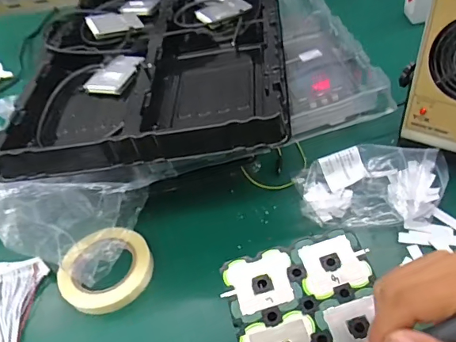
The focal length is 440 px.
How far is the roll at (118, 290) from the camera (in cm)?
58.6
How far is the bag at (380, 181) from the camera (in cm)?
62.6
